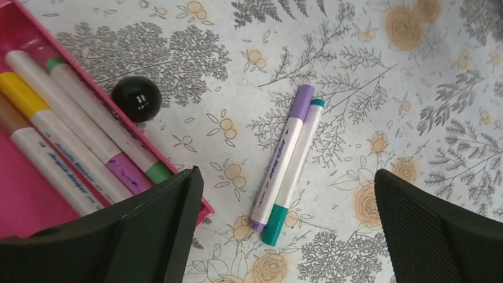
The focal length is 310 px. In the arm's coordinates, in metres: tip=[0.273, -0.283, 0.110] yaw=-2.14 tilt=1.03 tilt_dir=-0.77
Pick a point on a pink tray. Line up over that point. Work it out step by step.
Pink tray: at (27, 209)
Where the gripper would land: (247, 172)
Error right in the picture ~ -0.139 m
Error up in the picture ~ -0.024 m
Picture right, in the arm's axes = (cos(yaw), sin(yaw)) = (cos(-2.14), sin(-2.14)) = (-0.539, -0.842)
Picture up, in the arm's axes = (-sin(yaw), cos(yaw)) = (0.842, -0.539)
Move = error right * picture right + error up * picture up = -0.139 * (-0.539, -0.842) + (-0.024) * (0.842, -0.539) = (0.055, 0.130) m
Target = tip + move = (0.273, -0.283) + (0.055, 0.130) = (0.328, -0.153) m
Length of the move = sqrt(0.055**2 + 0.130**2) = 0.141 m
Lined up already (within 0.02 m)? 0.141 >= 0.02, so no
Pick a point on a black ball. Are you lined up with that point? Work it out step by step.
Black ball: at (135, 94)
Where the gripper would land: (247, 172)
Error right in the picture ~ -0.078 m
Error up in the picture ~ 0.048 m
Picture right, in the arm's axes = (cos(yaw), sin(yaw)) = (cos(-2.14), sin(-2.14)) = (-0.539, -0.842)
Picture up, in the arm's axes = (-sin(yaw), cos(yaw)) = (0.842, -0.539)
Move = error right * picture right + error up * picture up = -0.078 * (-0.539, -0.842) + 0.048 * (0.842, -0.539) = (0.082, 0.040) m
Target = tip + move = (0.273, -0.283) + (0.082, 0.040) = (0.355, -0.243) m
Length of the move = sqrt(0.082**2 + 0.040**2) = 0.091 m
Lined up (within 0.02 m)? 0.091 >= 0.02, so no
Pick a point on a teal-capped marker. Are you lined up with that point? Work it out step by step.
Teal-capped marker: at (273, 229)
Where the gripper would land: (247, 172)
Error right in the picture ~ 0.019 m
Error up in the picture ~ -0.043 m
Picture right, in the arm's axes = (cos(yaw), sin(yaw)) = (cos(-2.14), sin(-2.14)) = (-0.539, -0.842)
Picture up, in the arm's axes = (-sin(yaw), cos(yaw)) = (0.842, -0.539)
Move = error right * picture right + error up * picture up = 0.019 * (-0.539, -0.842) + (-0.043) * (0.842, -0.539) = (-0.046, 0.007) m
Target = tip + move = (0.273, -0.283) + (-0.046, 0.007) = (0.227, -0.276) m
Length of the move = sqrt((-0.046)**2 + 0.007**2) = 0.047 m
Lined up (within 0.02 m)? 0.047 >= 0.02, so no
